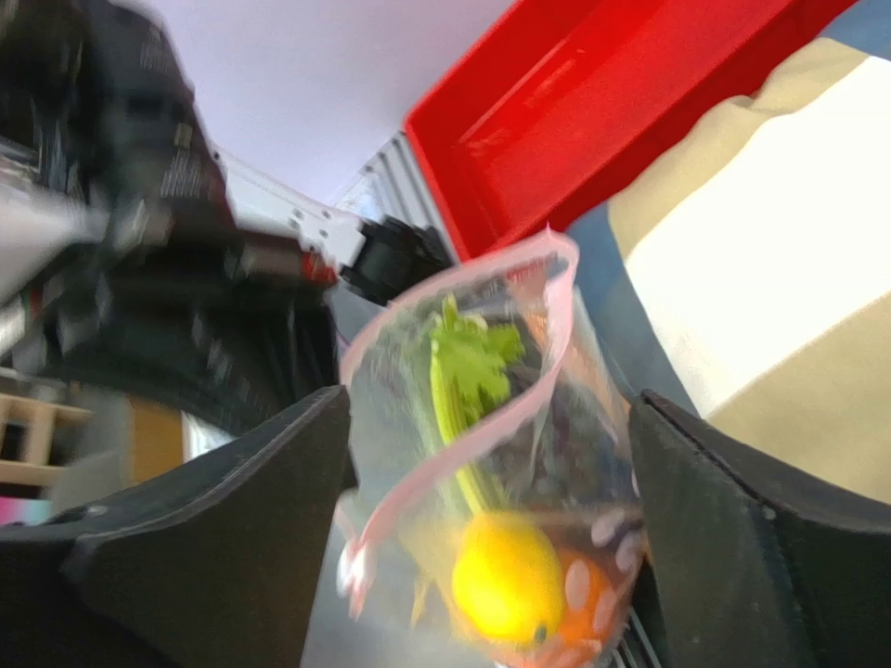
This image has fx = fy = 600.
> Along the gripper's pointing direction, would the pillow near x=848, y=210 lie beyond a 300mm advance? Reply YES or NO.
NO
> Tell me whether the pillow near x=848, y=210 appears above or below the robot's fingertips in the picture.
above
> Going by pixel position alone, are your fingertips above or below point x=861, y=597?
above
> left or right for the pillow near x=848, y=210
right
